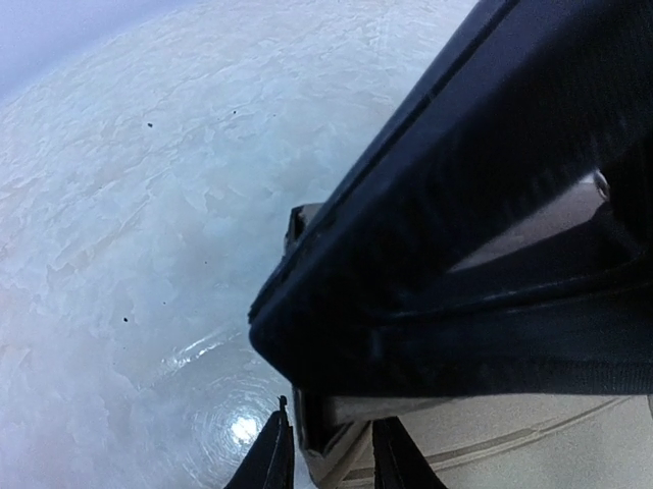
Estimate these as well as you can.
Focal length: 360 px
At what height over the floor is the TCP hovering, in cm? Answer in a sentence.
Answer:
I'd estimate 4.7 cm.
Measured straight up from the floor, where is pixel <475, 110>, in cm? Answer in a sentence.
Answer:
Its height is 13.5 cm.
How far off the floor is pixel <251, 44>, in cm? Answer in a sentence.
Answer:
Its height is 0.0 cm.
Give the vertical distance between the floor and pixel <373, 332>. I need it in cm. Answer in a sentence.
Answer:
Its height is 10.8 cm.
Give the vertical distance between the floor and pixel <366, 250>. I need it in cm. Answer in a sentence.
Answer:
It's 12.1 cm up.
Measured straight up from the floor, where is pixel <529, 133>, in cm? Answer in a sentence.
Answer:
Its height is 13.5 cm.
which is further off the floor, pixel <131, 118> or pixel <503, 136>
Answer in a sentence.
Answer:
It's pixel <503, 136>.
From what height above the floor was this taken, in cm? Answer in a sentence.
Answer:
It's 15.3 cm up.
